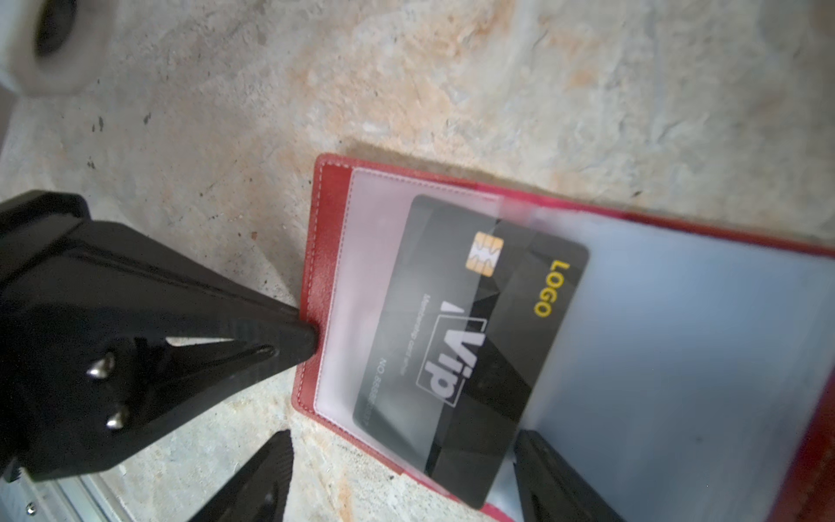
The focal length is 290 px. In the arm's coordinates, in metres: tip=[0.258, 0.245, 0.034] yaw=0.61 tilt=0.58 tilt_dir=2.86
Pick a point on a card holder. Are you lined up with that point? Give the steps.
Card holder: pixel (323, 235)
Spot straight below the gripper: (412, 431)
Offset right in the picture ≈ -0.036 m
Offset up in the picture ≈ 0.068 m
Picture right, in the arm's axes = (cos(yaw), sin(yaw)) = (cos(0.61), sin(0.61)) = (0.820, 0.573)
Picture up, in the arm's axes = (-sin(yaw), cos(yaw)) = (-0.573, 0.820)
Move = offset right × picture right + offset up × picture up = -0.036 × (0.820, 0.573) + 0.068 × (-0.573, 0.820) = (-0.068, 0.035) m
Goal = tip + move = (0.258, 0.245) + (-0.068, 0.035) = (0.190, 0.280) m
Distance to move = √((-0.068)² + 0.035²) = 0.076 m
Lined up (within 0.02 m)? 0.076 ≥ 0.02, so no
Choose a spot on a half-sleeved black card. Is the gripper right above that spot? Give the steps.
Half-sleeved black card: pixel (497, 316)
Spot straight below the gripper: (412, 431)
Offset right in the picture ≈ 0.029 m
Offset up in the picture ≈ 0.040 m
Picture right, in the arm's axes = (cos(yaw), sin(yaw)) = (cos(0.61), sin(0.61)) = (0.820, 0.573)
Picture up, in the arm's axes = (-sin(yaw), cos(yaw)) = (-0.573, 0.820)
Move = offset right × picture right + offset up × picture up = 0.029 × (0.820, 0.573) + 0.040 × (-0.573, 0.820) = (0.001, 0.049) m
Goal = tip + move = (0.258, 0.245) + (0.001, 0.049) = (0.259, 0.294) m
Distance to move = √(0.001² + 0.049²) = 0.049 m
Lined up (within 0.02 m)? 0.049 ≥ 0.02, so no
